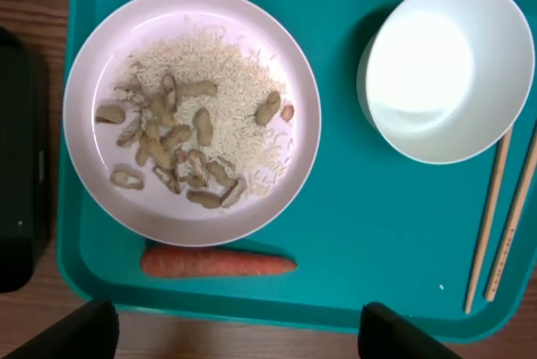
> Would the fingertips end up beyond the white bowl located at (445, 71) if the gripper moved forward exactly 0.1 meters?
no
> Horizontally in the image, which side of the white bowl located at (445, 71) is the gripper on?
left
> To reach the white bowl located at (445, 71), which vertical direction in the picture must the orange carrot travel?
up
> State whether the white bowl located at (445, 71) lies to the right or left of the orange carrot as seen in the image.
right
